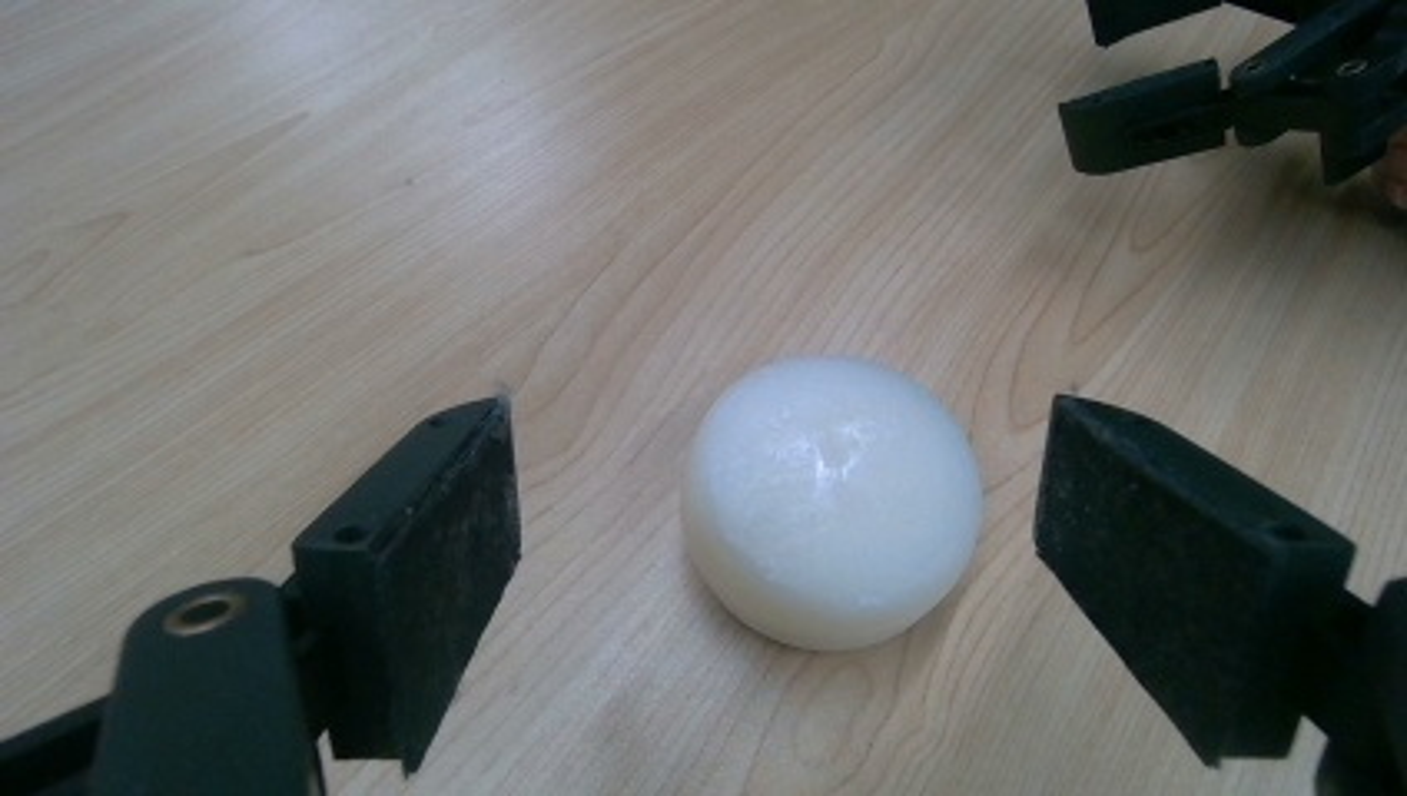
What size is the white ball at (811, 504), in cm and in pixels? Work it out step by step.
Actual span ≈ 6.3 cm
Edges: (685, 504), (980, 504)
Apparent span = 980 − 685 = 295 px
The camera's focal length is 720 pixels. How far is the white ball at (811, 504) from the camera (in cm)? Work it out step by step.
Distance from the camera = focal length × actual span / apparent span = 720 × 6.3 / 295 = 15.4 cm
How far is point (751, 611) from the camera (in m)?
0.151
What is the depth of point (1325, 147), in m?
0.180
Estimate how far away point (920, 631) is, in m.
0.170
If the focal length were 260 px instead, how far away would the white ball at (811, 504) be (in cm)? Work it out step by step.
Distance from the camera = focal length × actual span / apparent span = 260 × 6.3 / 295 = 5.6 cm
